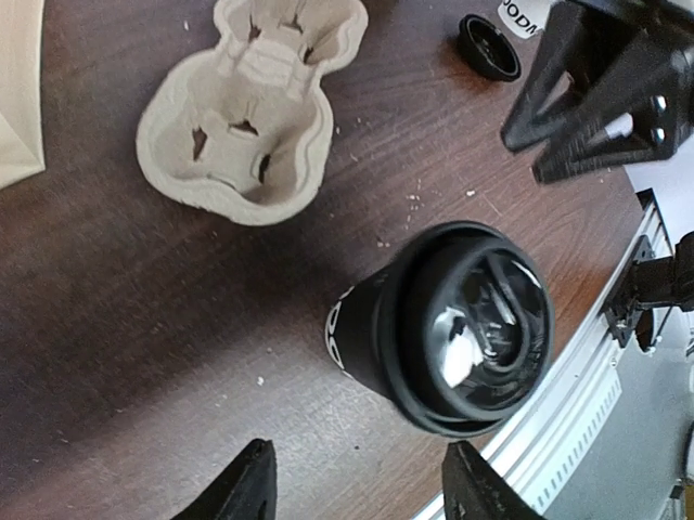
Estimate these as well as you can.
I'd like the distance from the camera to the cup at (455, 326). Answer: Around 4.7 inches
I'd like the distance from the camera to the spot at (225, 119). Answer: Around 8.6 inches
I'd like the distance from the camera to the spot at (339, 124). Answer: Around 10.1 inches
